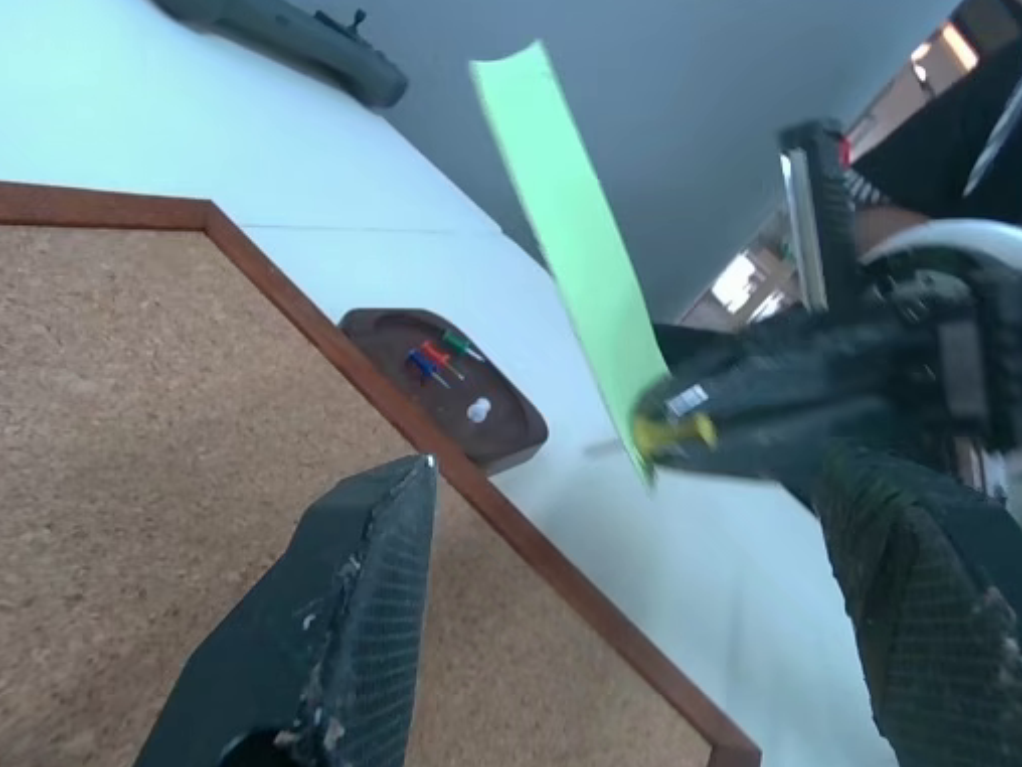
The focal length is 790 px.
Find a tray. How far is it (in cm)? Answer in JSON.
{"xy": [449, 387], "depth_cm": 34.8}
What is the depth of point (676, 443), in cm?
12.8
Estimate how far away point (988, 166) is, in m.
0.90
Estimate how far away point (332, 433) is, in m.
0.26
